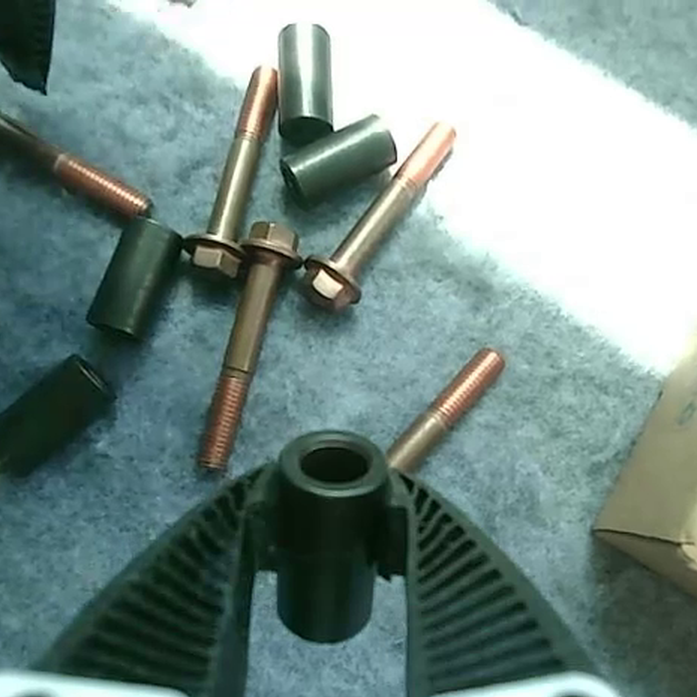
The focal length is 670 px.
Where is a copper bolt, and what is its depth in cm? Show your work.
Location: (270, 246)
Opposite edges: (229, 457), (277, 225)
Size in pixels = sqrt((277 - 229)^2 + (457 - 225)^2) = 237 px
Actual size ≈ 6.9 cm
Depth = focal length * actual size / size in pixels = 670 * 6.9 / 237 = 19.5 cm
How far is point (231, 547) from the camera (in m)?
0.100
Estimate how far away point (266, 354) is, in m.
0.206
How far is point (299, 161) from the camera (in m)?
0.204
